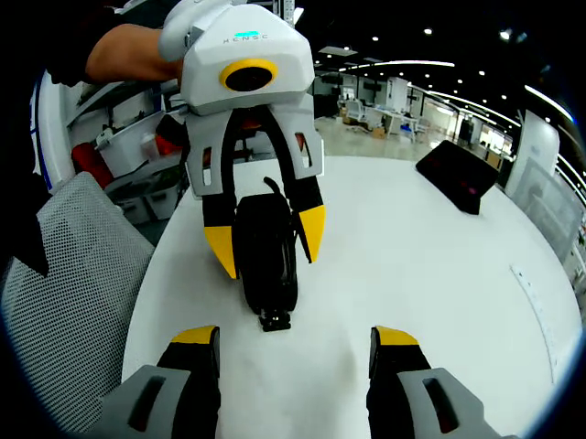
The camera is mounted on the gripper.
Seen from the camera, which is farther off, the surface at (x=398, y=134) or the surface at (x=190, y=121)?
the surface at (x=398, y=134)
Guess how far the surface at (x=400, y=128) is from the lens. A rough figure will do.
321 centimeters
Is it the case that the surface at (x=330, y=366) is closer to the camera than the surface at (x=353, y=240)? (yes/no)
yes
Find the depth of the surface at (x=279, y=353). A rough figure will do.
14 centimeters
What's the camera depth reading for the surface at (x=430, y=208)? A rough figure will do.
30 centimeters
